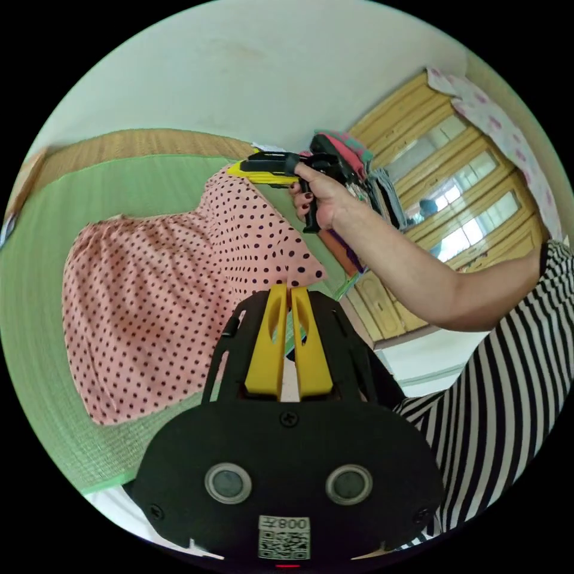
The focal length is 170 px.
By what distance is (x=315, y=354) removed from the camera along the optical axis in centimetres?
7.6

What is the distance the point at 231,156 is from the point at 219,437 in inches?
28.49

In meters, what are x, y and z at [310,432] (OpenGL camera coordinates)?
(0.007, -0.045, -0.043)

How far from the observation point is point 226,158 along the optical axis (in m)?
0.45

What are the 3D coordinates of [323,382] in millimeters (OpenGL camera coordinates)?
(14, -38, -64)

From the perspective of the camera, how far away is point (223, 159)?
0.44m

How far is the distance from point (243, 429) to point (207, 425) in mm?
13

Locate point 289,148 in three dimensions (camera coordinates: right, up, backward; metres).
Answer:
(-0.001, 0.998, -0.918)

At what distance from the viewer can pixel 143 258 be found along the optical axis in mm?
189

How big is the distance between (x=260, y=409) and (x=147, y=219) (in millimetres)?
332

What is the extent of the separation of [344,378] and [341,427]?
0.077 feet

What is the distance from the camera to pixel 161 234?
0.717ft

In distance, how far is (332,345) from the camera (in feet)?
0.26

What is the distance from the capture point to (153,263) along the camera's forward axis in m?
0.20

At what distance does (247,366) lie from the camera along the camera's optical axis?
0.07 meters

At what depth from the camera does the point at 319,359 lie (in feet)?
0.24
